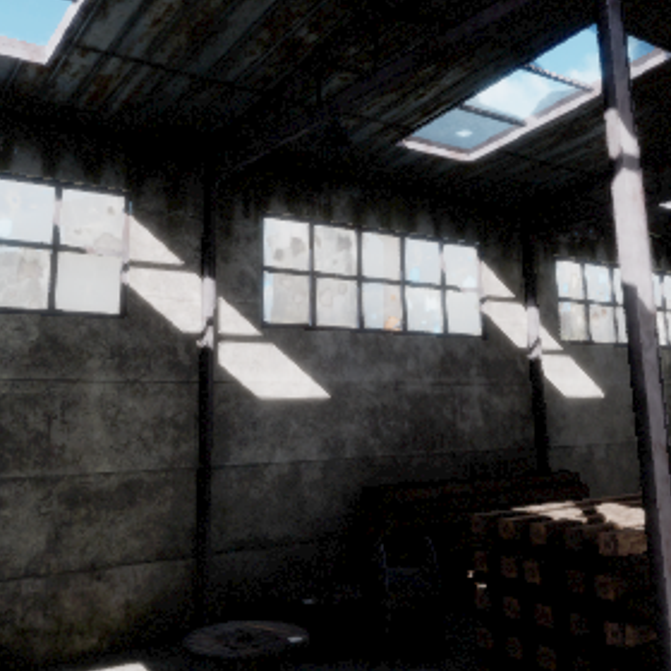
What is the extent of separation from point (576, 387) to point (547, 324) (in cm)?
164

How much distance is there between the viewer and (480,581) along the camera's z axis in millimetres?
10597

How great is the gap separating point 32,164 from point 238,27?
4030 millimetres

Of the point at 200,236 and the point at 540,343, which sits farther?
the point at 540,343

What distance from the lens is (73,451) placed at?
1144 centimetres

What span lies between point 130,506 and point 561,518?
621 cm

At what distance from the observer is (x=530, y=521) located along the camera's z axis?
10.1m

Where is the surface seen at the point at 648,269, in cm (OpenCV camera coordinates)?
(255, -57, 631)

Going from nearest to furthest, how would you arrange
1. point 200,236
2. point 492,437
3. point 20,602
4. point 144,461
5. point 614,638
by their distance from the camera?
1. point 614,638
2. point 20,602
3. point 144,461
4. point 200,236
5. point 492,437

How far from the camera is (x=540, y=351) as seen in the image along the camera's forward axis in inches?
677

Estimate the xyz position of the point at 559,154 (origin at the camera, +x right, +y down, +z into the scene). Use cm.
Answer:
(435, -358, 1467)

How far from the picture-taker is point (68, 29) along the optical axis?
9.21 metres

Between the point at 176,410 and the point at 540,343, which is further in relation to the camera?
the point at 540,343

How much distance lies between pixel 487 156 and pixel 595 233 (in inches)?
236

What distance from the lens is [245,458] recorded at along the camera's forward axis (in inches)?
515

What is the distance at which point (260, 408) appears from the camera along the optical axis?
13294 mm

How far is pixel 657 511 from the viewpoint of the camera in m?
5.99

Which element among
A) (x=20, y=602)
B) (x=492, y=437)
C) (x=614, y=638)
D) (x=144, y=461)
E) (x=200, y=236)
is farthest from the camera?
(x=492, y=437)

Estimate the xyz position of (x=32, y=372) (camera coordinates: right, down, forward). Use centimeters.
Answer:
(-440, 48, 1116)

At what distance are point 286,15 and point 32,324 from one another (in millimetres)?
5755

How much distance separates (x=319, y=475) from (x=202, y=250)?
4.46m

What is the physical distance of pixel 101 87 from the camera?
1077cm

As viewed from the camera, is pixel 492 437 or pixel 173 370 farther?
pixel 492 437
